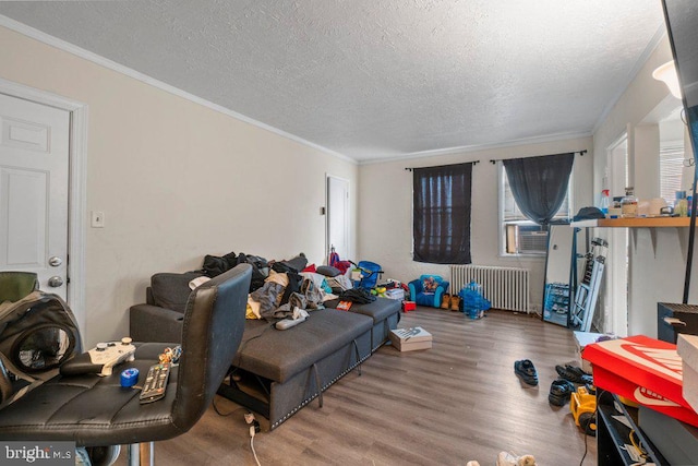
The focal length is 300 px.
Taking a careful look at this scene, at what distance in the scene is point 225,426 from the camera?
183 centimetres

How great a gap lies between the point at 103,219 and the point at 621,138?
15.0 feet

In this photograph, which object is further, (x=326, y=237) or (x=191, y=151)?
(x=326, y=237)

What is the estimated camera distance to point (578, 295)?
3719 millimetres

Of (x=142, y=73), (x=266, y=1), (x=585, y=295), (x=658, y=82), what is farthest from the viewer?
(x=585, y=295)

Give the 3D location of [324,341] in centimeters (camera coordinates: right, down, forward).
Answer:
(-18, 80, 218)

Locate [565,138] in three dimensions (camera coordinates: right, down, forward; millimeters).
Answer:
(3039, -1332, 4141)

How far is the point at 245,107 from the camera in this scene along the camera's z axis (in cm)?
319

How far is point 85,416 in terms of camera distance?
83cm

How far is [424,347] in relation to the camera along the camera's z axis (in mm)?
3049

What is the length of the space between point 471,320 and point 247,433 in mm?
3271

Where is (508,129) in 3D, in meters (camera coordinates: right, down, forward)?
(2.10, -1.36, 3.87)

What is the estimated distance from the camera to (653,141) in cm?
229

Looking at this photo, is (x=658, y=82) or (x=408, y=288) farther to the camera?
(x=408, y=288)

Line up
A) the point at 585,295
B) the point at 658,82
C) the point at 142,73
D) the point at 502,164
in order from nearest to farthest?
1. the point at 658,82
2. the point at 142,73
3. the point at 585,295
4. the point at 502,164

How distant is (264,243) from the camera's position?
3.77 metres

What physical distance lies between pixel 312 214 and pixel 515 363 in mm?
3193

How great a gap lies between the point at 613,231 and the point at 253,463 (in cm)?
368

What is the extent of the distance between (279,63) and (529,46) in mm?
1856

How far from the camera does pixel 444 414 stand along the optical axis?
6.42 ft

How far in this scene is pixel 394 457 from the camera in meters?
1.58

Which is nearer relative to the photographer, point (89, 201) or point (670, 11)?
point (670, 11)

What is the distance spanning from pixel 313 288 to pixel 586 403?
2.30 m
